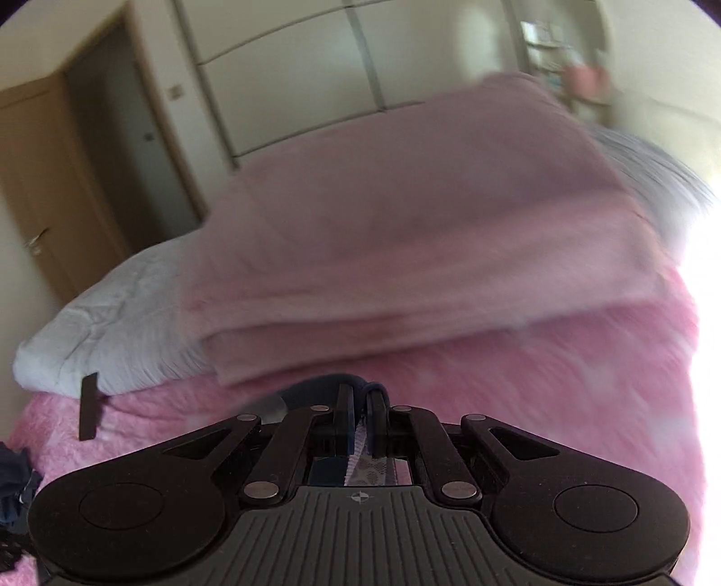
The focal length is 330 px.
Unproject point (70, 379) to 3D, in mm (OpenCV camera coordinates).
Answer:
(-767, 152, 714)

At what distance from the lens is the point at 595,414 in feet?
1.258

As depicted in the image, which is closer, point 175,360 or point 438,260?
point 438,260

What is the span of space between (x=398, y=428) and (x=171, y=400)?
0.662m

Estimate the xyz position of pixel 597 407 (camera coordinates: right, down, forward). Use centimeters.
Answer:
(35.4, 11.8, 39.0)

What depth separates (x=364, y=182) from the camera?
0.531 meters

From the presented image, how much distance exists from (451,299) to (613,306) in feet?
1.225

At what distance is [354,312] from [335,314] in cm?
2.7

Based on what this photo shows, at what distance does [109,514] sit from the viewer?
4.5 cm

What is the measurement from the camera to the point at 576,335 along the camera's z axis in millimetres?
502

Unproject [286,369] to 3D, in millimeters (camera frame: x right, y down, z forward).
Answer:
(-103, 75, 563)

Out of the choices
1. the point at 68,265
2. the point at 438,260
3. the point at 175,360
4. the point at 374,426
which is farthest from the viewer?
the point at 68,265

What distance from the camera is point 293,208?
0.567m

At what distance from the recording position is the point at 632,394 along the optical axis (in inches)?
14.84

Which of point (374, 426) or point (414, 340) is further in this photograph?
point (414, 340)

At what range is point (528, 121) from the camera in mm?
469

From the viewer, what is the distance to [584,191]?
0.371 metres

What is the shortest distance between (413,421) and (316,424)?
0.027 metres

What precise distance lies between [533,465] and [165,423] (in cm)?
68.9

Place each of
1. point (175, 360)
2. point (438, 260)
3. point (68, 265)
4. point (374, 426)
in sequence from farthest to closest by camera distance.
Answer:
point (68, 265), point (175, 360), point (438, 260), point (374, 426)

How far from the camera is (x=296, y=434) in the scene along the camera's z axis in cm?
8.4

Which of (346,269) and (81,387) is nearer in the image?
(346,269)

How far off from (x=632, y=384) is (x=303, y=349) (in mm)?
517
